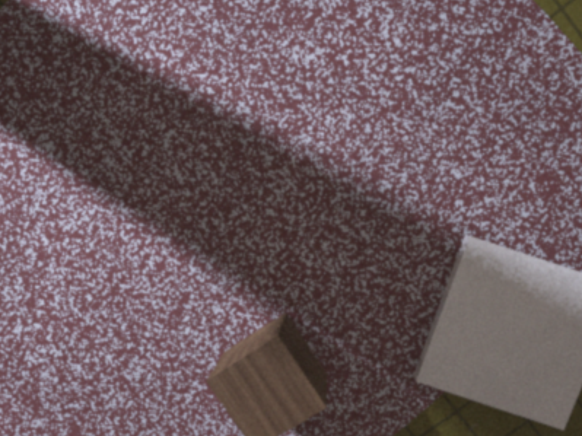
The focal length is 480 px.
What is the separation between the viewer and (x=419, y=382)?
0.216 m

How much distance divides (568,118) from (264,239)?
14.2 centimetres

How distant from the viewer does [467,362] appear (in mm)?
206

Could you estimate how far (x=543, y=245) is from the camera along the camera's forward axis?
207 mm

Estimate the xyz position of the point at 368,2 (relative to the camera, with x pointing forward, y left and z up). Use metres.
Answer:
(0.207, -0.033, 0.092)

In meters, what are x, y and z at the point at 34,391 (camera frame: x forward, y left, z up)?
(0.231, 0.125, -0.085)

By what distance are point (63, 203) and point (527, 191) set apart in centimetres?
21.0

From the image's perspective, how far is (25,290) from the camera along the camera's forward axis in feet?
0.748

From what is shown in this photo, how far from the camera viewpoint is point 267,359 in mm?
185

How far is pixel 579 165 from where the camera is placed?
0.669ft

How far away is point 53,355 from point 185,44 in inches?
6.24

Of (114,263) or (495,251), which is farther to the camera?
(114,263)

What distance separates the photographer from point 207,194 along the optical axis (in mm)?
218

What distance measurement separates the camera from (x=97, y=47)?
0.218 m

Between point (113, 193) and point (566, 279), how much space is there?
0.673 ft
